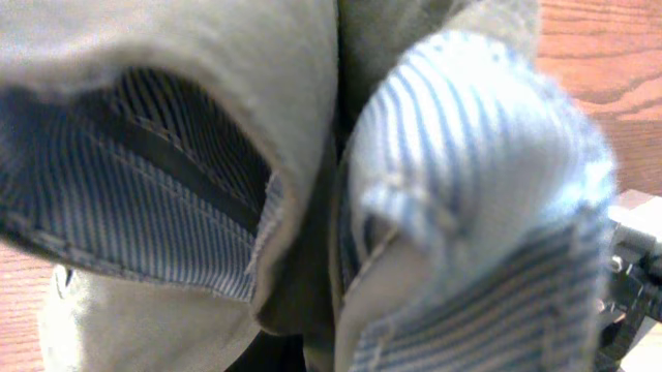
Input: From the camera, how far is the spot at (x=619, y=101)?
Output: 11.4 in
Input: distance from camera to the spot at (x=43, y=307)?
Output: 7.2 in
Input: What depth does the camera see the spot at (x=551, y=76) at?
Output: 10.3 in
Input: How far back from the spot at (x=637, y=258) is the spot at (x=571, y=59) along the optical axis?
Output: 5.7 in
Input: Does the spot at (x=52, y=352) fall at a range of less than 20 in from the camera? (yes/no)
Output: yes
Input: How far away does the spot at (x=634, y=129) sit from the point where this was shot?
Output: 11.9 in
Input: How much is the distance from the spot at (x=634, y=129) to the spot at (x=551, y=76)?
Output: 4.5 in
